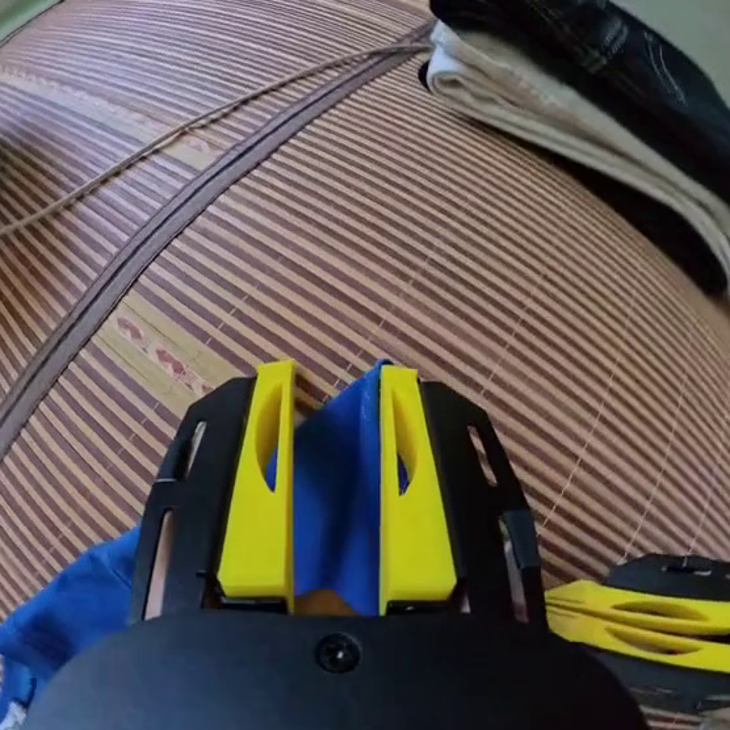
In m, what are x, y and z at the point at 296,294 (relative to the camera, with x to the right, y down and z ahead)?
(-0.063, -0.065, 0.334)

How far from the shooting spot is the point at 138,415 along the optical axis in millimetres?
286

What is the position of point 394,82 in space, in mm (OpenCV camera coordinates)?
(53, -415, 454)

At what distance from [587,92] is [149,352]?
55.8 cm

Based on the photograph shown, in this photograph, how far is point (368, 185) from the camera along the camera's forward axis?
38.3 cm

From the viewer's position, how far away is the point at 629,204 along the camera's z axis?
423mm

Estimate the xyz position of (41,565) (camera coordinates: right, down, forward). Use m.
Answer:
(-0.300, 0.191, 0.230)

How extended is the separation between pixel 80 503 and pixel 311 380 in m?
0.24

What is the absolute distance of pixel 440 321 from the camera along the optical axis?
1.133ft

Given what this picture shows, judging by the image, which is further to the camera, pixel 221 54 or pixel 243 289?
pixel 221 54

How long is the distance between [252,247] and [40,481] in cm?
31.3

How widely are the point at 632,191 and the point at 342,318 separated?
451 mm

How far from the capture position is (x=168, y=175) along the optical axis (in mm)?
358

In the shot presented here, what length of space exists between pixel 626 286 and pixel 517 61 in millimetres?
302

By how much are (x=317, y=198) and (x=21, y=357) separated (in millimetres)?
360

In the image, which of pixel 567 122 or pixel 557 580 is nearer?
pixel 557 580

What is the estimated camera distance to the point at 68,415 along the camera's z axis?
0.902ft

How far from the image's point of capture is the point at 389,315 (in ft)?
1.12

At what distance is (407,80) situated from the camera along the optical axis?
460mm

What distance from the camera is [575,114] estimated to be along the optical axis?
35.3 centimetres
